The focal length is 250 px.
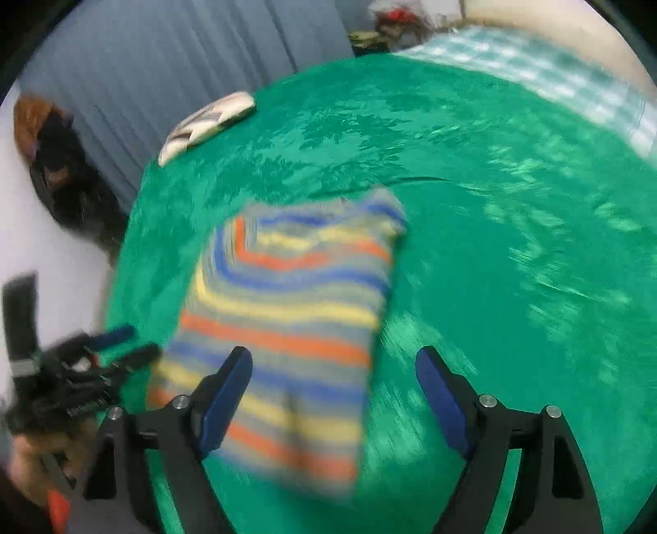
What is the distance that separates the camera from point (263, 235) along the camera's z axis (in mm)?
248

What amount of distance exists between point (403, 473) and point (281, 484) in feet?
0.263

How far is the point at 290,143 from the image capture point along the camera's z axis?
385mm

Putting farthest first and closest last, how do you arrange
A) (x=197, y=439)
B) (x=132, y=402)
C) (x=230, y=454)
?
(x=132, y=402) → (x=230, y=454) → (x=197, y=439)

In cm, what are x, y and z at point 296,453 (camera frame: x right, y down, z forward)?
(-2.1, 11.4, 13.9)

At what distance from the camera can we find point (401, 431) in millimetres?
132

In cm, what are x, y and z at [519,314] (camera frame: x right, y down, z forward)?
(13.6, 2.3, 14.3)

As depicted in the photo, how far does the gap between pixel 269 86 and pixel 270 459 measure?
125.7 cm

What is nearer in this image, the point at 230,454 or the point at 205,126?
the point at 230,454

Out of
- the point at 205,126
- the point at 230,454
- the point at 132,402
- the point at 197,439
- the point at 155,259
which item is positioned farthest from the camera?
the point at 205,126

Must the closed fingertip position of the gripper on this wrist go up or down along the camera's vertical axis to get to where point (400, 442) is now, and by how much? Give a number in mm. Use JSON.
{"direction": "down", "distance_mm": 61}

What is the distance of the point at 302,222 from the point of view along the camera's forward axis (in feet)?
0.811

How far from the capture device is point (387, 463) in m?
0.123

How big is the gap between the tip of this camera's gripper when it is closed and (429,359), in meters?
0.052

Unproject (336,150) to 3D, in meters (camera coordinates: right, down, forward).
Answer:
(0.010, -0.186, 0.326)

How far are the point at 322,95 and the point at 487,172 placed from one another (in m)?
0.507

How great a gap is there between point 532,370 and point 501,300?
56 millimetres

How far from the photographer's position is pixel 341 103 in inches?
17.75

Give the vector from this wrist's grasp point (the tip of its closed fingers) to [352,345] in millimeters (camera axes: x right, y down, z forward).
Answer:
(15, 7, 40)

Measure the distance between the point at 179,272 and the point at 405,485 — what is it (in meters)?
0.315

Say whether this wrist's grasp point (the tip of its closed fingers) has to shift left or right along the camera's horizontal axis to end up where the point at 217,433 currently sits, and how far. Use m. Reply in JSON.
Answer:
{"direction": "left", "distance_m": 0.039}

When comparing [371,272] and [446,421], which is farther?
[371,272]

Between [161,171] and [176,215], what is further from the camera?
[161,171]

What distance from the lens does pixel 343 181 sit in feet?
0.912

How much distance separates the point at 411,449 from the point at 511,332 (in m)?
0.101

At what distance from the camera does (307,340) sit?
18.2 centimetres

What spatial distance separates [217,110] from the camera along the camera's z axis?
62.3cm
